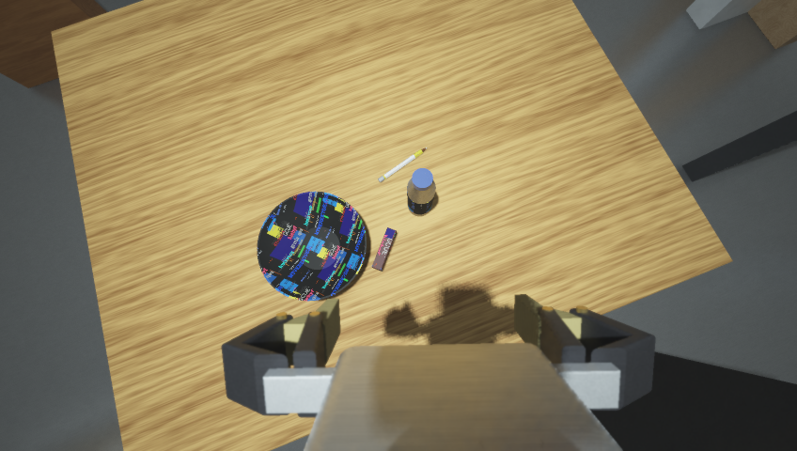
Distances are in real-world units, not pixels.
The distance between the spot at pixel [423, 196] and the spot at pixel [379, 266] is 14 cm.
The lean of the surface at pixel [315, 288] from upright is 50°.
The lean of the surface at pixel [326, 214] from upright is 51°.
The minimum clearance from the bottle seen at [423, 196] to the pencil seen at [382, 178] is 5 cm.
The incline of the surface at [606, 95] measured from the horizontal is 0°.
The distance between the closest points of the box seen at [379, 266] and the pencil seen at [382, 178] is 9 cm.
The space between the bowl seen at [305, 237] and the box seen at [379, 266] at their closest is 2 cm.
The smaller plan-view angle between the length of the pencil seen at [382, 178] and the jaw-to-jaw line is 35°.
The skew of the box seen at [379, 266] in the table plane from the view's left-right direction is 69°.
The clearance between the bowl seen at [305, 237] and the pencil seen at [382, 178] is 8 cm.
